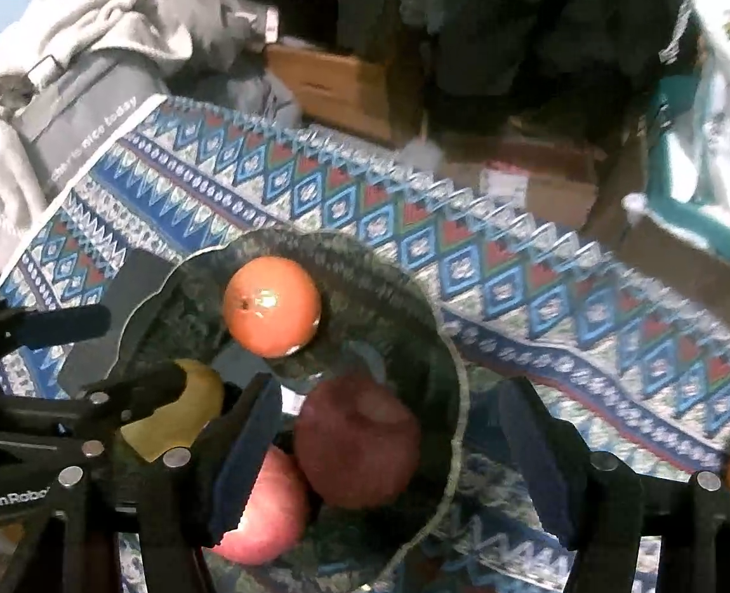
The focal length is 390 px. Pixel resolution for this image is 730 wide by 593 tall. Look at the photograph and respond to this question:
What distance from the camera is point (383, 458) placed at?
0.184 m

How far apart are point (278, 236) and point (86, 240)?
0.885 feet

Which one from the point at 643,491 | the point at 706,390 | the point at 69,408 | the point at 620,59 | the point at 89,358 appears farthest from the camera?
the point at 620,59

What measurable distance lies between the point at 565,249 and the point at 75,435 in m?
0.300

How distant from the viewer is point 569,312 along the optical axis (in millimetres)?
231

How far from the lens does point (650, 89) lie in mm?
350

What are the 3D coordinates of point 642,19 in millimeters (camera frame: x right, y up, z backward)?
(308, 311, -273)

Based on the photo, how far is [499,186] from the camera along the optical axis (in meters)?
0.585

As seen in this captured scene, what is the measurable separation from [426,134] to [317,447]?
0.785 m

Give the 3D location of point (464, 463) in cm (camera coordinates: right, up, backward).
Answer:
(5.7, -9.7, -20.8)

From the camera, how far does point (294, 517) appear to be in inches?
7.11

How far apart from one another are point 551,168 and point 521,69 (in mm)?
215

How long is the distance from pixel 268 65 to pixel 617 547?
969mm

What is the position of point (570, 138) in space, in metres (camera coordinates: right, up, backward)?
(0.374, 0.288, -0.603)

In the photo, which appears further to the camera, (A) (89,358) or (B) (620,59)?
(B) (620,59)

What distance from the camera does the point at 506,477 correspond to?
0.619 ft

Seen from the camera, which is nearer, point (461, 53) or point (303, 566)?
point (303, 566)

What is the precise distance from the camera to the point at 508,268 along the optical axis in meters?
0.268

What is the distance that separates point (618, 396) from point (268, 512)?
0.706 feet

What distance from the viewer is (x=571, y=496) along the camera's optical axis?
0.060m

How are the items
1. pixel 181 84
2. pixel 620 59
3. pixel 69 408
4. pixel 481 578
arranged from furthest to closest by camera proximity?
1. pixel 181 84
2. pixel 620 59
3. pixel 481 578
4. pixel 69 408

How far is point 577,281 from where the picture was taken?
24.6 cm

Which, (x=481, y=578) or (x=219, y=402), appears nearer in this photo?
(x=481, y=578)
